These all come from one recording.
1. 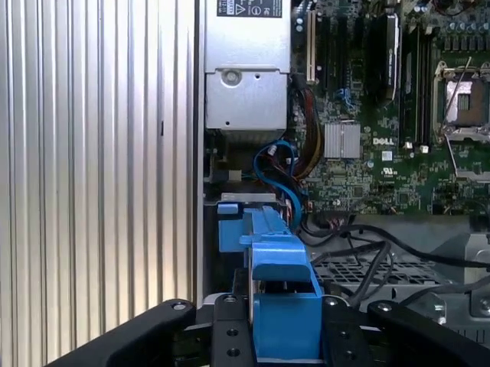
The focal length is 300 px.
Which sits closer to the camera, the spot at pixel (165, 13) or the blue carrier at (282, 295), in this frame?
The blue carrier at (282, 295).
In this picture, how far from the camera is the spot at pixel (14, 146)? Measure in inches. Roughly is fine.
16 in.
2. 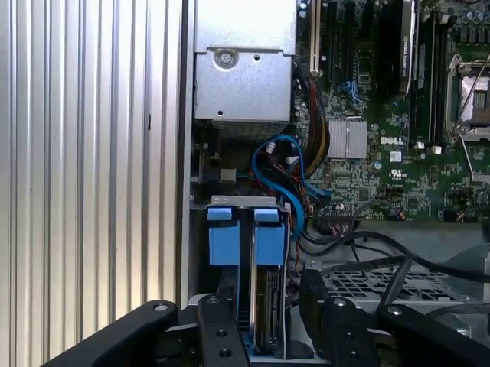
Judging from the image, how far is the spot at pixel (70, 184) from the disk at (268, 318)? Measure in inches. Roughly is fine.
11 in.
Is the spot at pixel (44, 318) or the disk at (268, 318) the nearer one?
The disk at (268, 318).
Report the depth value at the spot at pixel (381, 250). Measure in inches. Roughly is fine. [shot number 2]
14 in.
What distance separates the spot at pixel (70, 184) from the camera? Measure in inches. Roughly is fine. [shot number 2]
14 in.
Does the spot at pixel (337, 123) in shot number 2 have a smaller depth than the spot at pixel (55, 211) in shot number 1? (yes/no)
Yes.
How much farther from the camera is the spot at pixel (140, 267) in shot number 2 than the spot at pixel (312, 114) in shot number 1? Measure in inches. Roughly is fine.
2 in.
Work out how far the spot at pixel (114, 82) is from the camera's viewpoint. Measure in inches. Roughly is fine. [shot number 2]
14 in.
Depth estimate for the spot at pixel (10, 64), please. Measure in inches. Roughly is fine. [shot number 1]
16 in.
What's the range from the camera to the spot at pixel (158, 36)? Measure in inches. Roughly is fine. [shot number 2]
14 in.
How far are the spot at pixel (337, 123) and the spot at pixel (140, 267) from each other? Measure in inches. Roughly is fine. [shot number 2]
11 in.
